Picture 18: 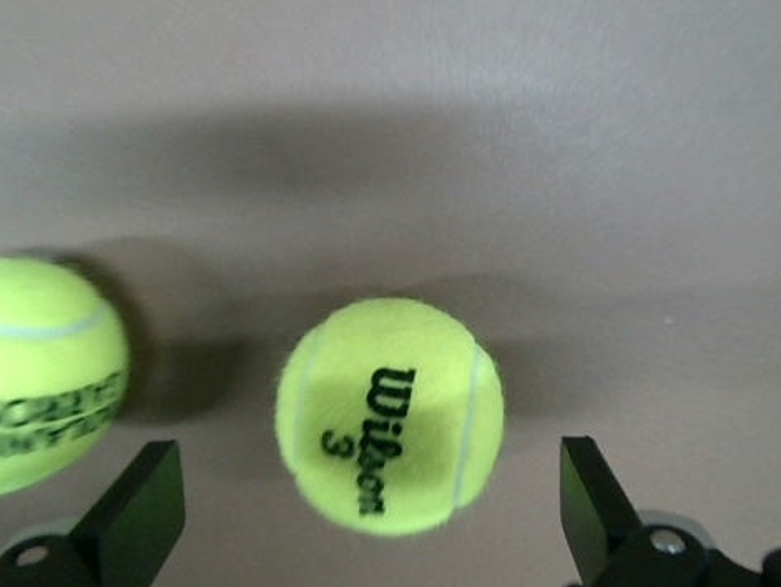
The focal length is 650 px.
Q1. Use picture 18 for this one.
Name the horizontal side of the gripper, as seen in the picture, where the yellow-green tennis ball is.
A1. left

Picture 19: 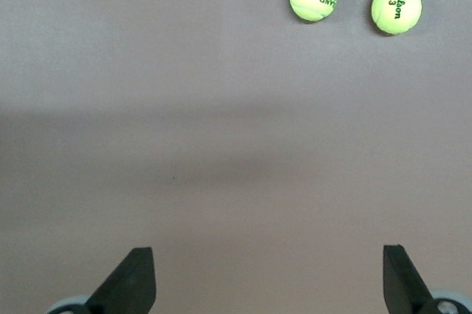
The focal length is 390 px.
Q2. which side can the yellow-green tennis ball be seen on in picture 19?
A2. right

